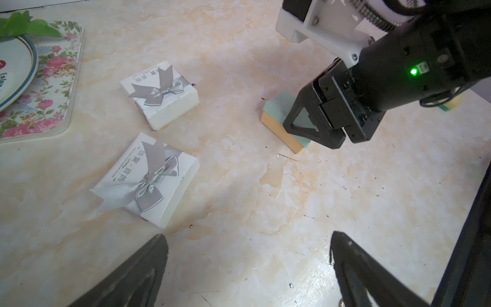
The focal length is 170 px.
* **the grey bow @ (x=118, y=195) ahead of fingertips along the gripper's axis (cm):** 6.2
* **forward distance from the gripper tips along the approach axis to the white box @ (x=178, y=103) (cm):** 17.1
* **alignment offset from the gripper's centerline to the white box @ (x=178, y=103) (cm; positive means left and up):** 9.5, 3.1
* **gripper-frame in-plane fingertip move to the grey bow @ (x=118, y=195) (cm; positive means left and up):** 12.1, -2.3
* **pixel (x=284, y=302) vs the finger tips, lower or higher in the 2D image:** lower
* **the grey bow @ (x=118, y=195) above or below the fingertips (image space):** above
